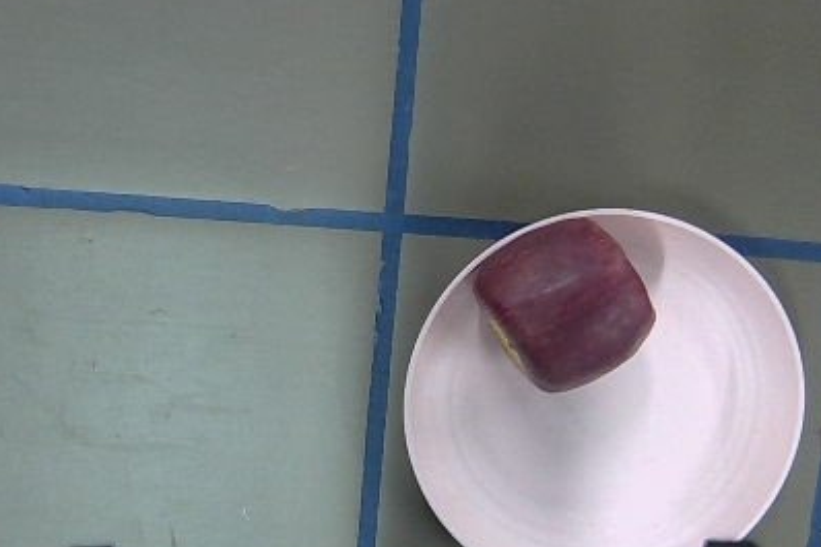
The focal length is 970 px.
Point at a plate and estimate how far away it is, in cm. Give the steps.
Location: (588, 492)
Opposite edges: (442, 519), (765, 283)
Span in pixels = sqrt((765 - 442)**2 + (519 - 283)**2) = 400 px
Physical span ~ 19.4 cm
Distance = focal length * physical span / span in pixels = 970 * 19.4 / 400 = 47.0 cm
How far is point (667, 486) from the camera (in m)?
0.501
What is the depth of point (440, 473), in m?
0.491
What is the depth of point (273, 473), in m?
0.512
